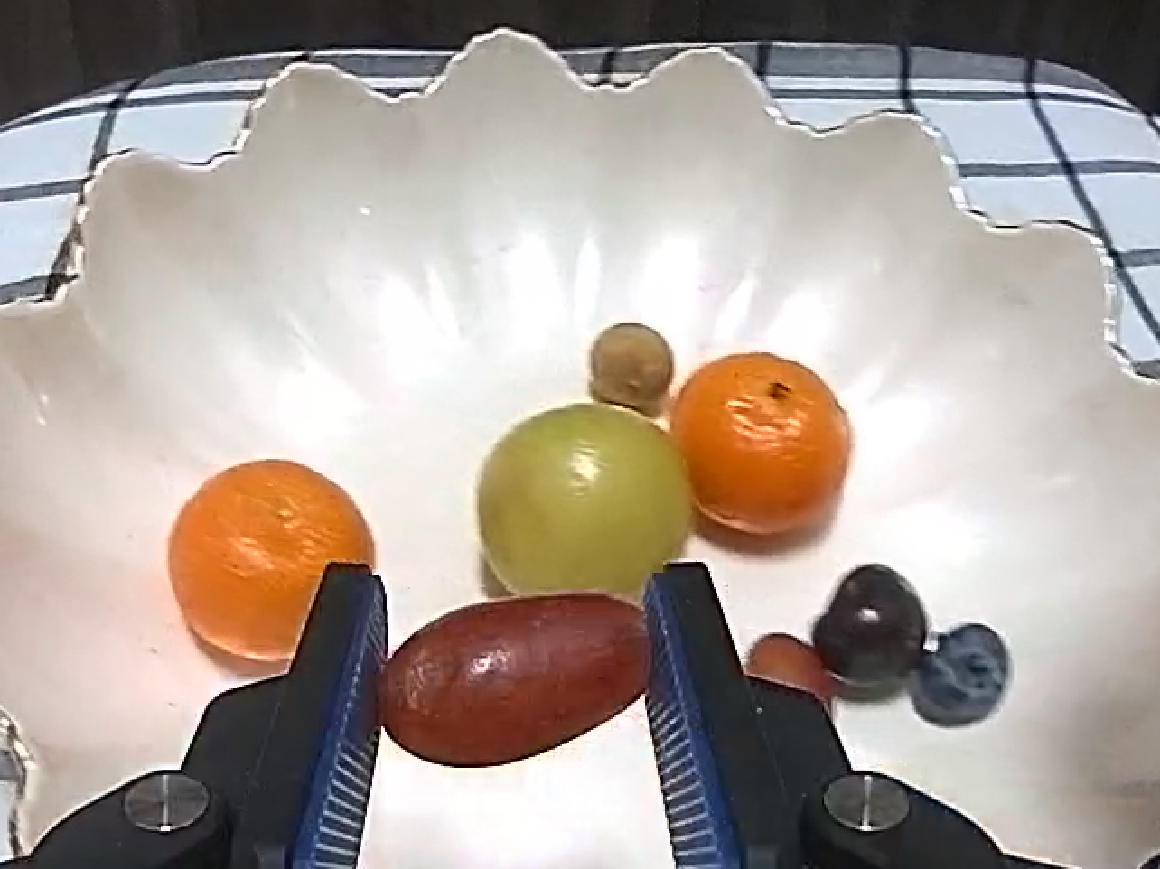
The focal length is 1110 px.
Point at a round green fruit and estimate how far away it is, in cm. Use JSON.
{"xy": [586, 499], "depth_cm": 22.3}
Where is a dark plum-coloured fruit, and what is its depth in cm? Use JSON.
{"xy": [871, 626], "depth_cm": 22.5}
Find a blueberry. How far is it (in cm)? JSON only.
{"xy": [965, 676], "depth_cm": 22.1}
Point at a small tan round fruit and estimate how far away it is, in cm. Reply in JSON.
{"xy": [631, 369], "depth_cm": 28.5}
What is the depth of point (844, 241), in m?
0.31
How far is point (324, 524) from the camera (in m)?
0.22
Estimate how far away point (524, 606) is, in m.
0.12
